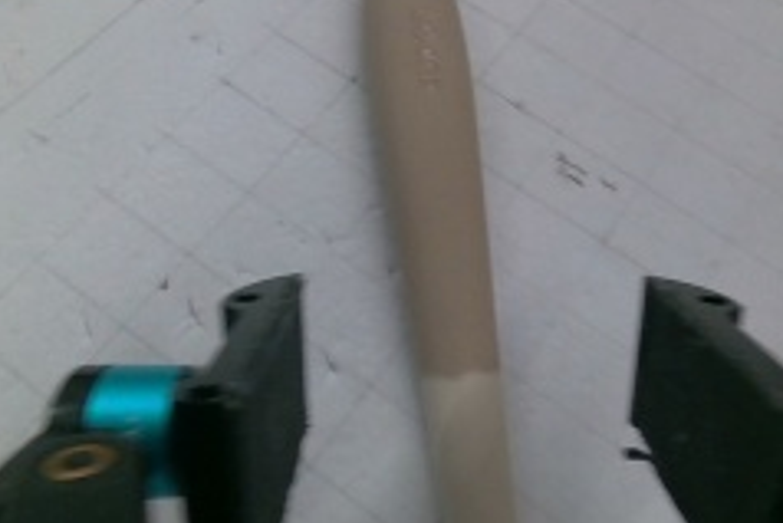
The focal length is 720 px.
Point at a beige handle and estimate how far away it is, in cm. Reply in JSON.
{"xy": [412, 34], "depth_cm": 16.4}
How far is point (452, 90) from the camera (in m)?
0.161
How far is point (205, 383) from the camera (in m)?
0.074
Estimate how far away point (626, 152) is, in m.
0.171
